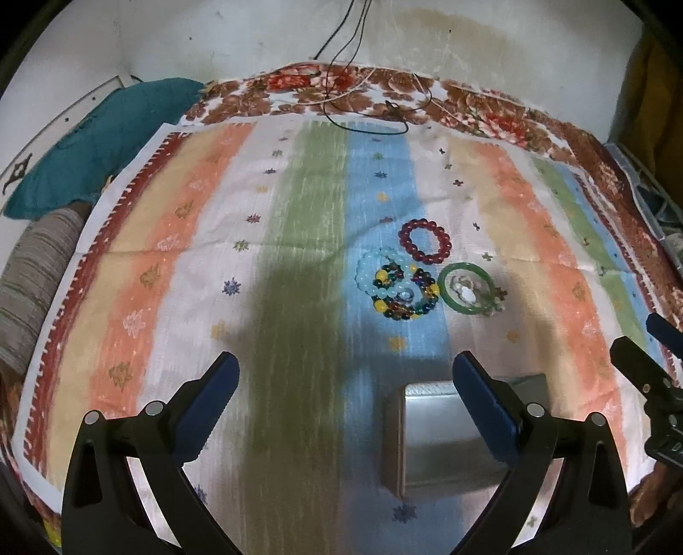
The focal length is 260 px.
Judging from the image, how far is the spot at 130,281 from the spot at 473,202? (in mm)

It's about 543mm.

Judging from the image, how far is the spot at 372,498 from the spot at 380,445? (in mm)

It's about 54mm.

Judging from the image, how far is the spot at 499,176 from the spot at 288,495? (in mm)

It's about 635mm.

